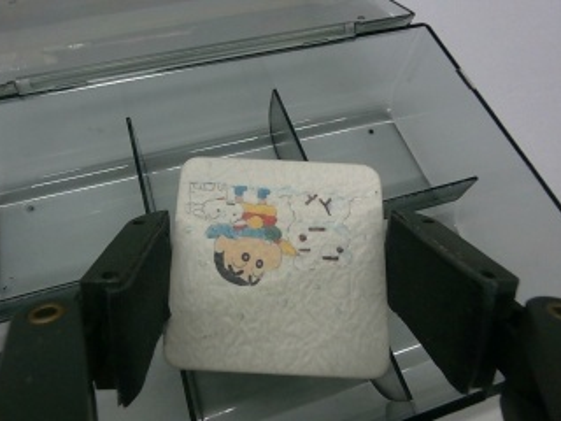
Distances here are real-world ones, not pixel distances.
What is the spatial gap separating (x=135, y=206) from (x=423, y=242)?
0.112m

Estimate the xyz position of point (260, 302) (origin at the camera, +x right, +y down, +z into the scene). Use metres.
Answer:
(-0.005, 0.021, 0.089)

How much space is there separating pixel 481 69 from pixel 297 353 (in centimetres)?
19.8

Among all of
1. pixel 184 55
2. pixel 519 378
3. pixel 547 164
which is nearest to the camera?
pixel 519 378

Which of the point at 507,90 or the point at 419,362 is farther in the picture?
the point at 507,90

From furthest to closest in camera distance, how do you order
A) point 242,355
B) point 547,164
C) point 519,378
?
point 547,164 > point 242,355 > point 519,378

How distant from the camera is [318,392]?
0.131 metres

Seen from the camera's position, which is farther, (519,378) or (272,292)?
(272,292)

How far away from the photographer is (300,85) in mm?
165

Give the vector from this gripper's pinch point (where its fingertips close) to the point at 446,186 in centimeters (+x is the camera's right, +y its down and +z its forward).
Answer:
(6.0, -1.6, 3.0)

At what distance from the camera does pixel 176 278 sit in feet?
0.291

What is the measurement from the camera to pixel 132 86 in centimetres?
13.1

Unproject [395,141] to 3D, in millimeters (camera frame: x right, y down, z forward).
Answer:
(53, -33, 184)

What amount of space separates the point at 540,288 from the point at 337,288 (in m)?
0.086

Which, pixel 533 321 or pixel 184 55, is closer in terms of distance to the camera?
pixel 533 321

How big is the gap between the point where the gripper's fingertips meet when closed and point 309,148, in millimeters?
72

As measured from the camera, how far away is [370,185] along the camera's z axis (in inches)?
3.88

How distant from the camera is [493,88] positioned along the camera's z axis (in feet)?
0.687

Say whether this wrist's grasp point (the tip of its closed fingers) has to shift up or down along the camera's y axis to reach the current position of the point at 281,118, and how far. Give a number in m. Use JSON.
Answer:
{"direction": "up", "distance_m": 0.044}

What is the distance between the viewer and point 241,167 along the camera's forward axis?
9.6 cm

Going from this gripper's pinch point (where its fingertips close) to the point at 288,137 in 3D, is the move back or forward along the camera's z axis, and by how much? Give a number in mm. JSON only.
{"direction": "forward", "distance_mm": 37}

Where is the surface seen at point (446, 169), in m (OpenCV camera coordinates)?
(0.068, -0.017, 0.164)

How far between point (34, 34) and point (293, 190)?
7.11 inches

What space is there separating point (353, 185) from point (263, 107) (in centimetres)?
8.6

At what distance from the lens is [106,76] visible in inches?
4.95

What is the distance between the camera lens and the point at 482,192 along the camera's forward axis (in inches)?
5.83

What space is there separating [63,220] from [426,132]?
0.154 m
